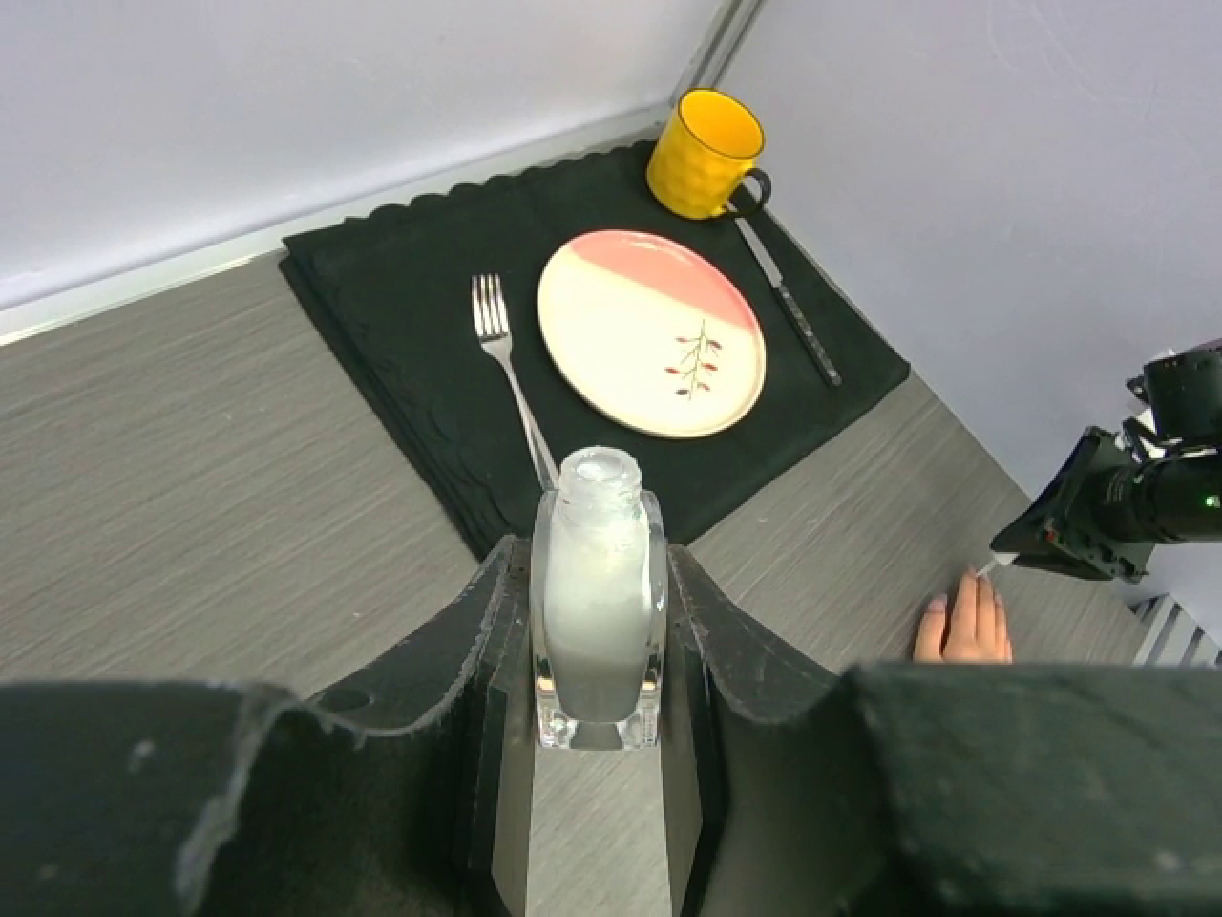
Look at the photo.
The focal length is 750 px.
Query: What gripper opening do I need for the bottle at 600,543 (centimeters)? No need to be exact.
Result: About 2 centimeters across.
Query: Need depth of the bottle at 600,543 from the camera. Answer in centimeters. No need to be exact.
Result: Estimated at 11 centimeters.
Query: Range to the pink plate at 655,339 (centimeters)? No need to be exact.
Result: Looks like 63 centimeters.
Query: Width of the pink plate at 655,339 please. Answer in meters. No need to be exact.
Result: Approximately 0.21 meters.
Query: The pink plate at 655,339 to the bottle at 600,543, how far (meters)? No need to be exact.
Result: Just about 0.54 meters.
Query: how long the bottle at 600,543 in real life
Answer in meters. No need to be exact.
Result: It's about 0.05 meters long.
